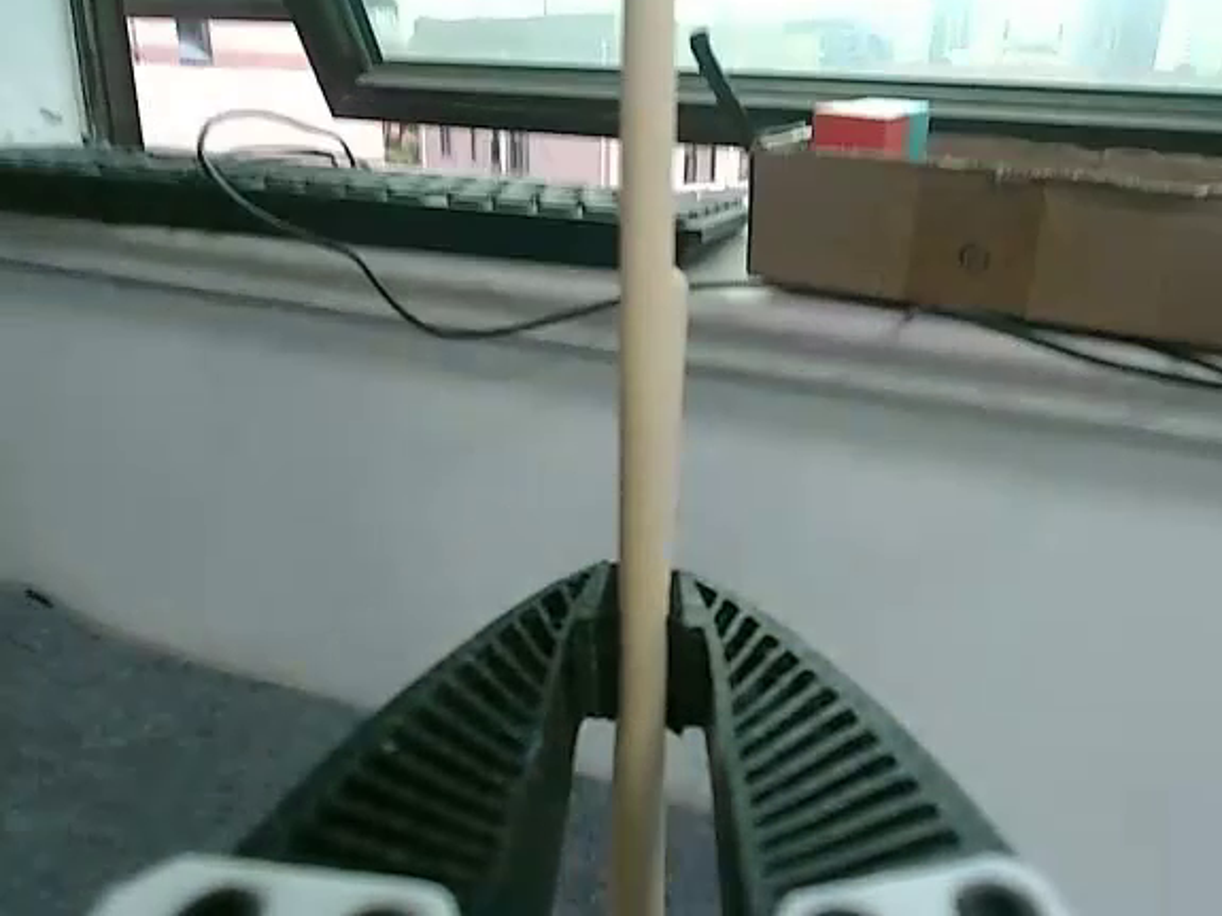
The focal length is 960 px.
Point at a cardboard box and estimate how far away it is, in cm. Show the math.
Location: (1021, 247)
Edge pixels: (1038, 323), (1051, 177)
Span in the image = sqrt((1051 - 1038)^2 + (323 - 177)^2) = 147 px
Real span ≈ 4.7 cm
Depth = focal length * real span / span in the image = 960 * 4.7 / 147 = 30.7 cm
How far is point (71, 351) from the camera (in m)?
0.534
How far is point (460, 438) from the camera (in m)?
0.459
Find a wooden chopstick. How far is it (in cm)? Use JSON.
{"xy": [642, 215], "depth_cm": 10.8}
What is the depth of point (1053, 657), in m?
0.384
